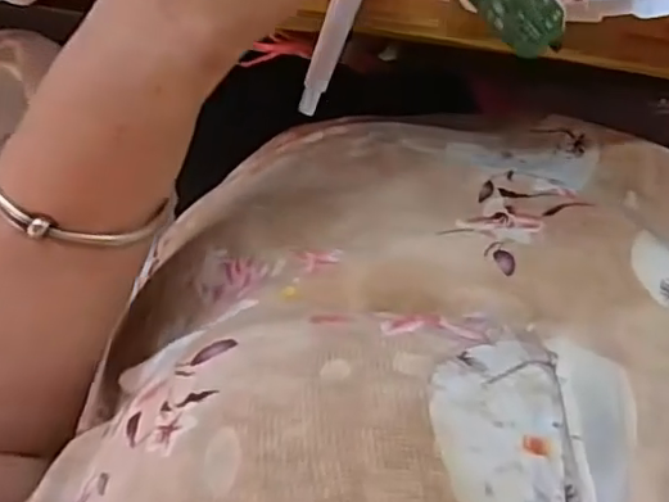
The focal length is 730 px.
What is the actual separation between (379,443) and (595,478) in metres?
0.054

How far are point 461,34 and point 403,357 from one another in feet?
0.542

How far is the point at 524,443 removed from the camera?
188mm

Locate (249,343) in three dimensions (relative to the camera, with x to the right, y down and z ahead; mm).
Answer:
(-21, 24, 214)

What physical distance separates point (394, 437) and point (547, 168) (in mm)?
181

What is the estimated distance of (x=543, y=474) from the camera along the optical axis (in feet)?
0.600

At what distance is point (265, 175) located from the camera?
351 millimetres

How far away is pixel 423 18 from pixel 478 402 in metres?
0.180

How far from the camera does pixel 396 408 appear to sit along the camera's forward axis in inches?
7.29

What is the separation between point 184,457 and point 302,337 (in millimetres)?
41

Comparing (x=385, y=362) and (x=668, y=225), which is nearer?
(x=385, y=362)

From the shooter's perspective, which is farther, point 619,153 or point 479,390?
point 619,153

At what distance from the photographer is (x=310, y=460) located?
0.593ft

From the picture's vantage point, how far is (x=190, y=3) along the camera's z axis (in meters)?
0.212

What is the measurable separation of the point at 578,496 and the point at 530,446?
0.053 feet

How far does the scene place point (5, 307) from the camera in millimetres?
284

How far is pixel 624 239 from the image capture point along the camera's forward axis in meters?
0.268

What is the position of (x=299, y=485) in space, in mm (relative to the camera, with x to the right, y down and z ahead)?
(-6, 51, 177)

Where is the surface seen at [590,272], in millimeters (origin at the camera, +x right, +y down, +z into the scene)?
(95, 8, 259)

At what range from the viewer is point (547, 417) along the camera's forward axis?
0.192 meters
